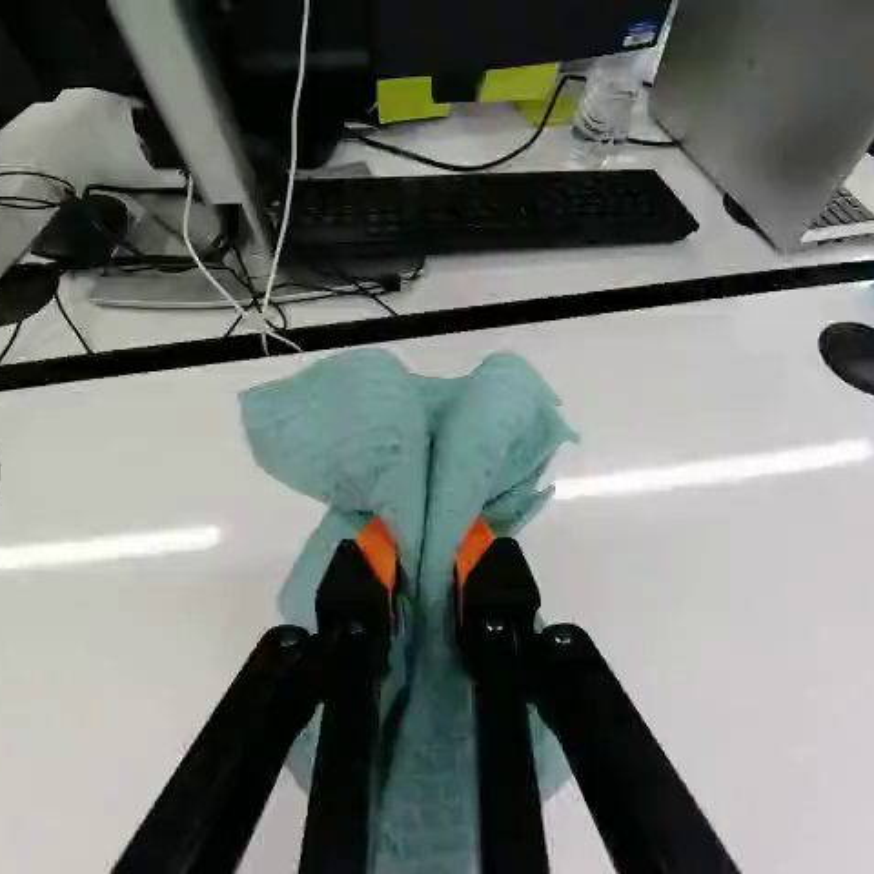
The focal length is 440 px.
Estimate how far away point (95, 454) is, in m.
0.361
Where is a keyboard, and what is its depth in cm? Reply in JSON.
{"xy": [363, 217], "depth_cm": 44.8}
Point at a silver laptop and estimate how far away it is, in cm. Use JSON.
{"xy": [776, 91], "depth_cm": 41.6}
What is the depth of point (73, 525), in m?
0.331
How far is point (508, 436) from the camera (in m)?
0.146
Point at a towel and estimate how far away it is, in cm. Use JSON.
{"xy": [423, 454], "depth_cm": 14.0}
